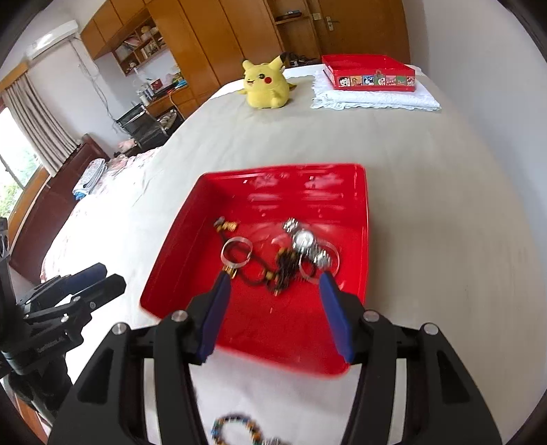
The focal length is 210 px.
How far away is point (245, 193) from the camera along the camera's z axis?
339 mm

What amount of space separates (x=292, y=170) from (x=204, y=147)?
354 millimetres

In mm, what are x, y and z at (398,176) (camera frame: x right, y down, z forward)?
(198, -74, 290)

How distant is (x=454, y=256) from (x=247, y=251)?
0.284 m

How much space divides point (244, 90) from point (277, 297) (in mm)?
557

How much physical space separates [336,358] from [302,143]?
37.4cm

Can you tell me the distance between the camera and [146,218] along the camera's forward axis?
42.7cm

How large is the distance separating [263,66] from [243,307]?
556 millimetres

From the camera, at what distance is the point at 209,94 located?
1934mm

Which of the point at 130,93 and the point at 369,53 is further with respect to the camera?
the point at 130,93

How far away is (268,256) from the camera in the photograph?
0.915ft

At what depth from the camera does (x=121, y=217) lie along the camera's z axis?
479 millimetres

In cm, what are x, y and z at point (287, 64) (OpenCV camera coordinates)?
(11.8, -143.8, 153.8)

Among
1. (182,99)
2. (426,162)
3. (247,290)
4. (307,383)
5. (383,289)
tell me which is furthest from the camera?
(182,99)

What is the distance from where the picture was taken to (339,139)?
383 millimetres

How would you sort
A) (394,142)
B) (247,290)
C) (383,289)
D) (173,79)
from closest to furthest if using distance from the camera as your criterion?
(383,289), (247,290), (394,142), (173,79)

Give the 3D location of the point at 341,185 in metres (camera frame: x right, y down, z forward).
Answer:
(0.090, -0.050, 0.271)

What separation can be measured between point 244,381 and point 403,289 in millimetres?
210

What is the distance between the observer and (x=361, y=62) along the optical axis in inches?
20.69

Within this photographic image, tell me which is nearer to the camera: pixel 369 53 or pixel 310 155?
pixel 310 155

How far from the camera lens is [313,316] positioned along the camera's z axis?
218 millimetres

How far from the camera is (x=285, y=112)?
51.2 centimetres

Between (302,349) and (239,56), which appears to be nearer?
(302,349)
